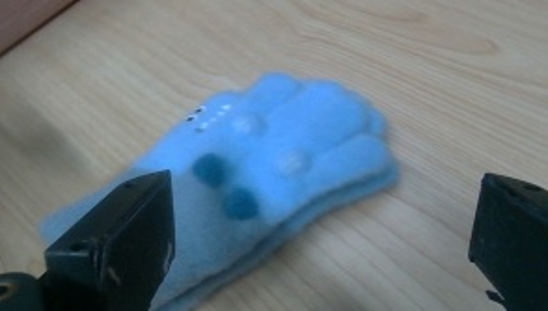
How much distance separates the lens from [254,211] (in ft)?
0.51

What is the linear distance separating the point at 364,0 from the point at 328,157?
0.12 metres

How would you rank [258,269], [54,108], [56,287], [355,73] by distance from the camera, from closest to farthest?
[56,287]
[258,269]
[355,73]
[54,108]

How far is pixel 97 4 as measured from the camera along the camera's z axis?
28.6cm

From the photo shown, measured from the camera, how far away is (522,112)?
0.584 feet

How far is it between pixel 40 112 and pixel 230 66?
0.11 m

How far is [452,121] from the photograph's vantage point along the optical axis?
18.2 cm

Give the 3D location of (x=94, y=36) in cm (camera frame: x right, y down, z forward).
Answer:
(-11.5, -7.6, 26.6)

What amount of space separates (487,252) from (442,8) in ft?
0.57

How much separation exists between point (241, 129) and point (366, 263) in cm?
7.6

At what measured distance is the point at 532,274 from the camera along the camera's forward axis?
75 millimetres

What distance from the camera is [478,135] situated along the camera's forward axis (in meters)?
0.18

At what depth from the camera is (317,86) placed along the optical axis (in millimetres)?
192

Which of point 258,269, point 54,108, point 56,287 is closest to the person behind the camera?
point 56,287

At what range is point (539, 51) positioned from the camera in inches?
7.67

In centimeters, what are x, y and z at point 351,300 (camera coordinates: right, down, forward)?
(2.9, 5.4, 14.8)

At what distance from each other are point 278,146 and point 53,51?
18.2 cm

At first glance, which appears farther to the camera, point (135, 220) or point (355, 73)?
point (355, 73)

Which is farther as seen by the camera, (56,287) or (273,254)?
(273,254)

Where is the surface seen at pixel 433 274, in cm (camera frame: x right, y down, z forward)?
(6.0, 4.5, 14.8)

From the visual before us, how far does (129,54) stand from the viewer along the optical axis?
0.25 metres

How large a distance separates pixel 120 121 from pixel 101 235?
16.5 cm
